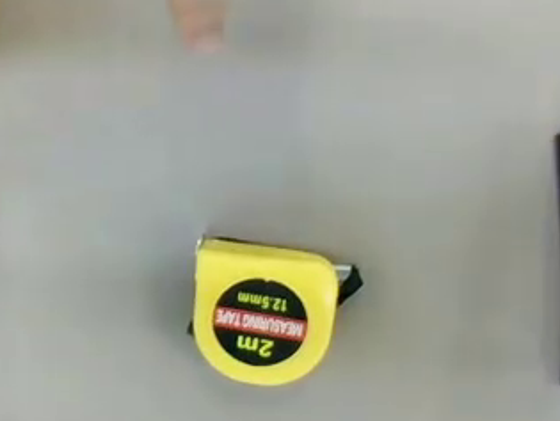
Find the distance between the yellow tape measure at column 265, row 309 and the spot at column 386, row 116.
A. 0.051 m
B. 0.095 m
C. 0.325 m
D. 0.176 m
B

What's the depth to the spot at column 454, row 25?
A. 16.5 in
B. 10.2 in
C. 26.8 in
B

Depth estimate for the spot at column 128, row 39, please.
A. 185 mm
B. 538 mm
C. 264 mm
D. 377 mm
C

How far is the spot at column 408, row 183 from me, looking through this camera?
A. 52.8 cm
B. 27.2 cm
B

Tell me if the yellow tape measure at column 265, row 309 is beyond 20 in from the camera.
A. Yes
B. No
B

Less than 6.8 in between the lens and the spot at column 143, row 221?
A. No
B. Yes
A

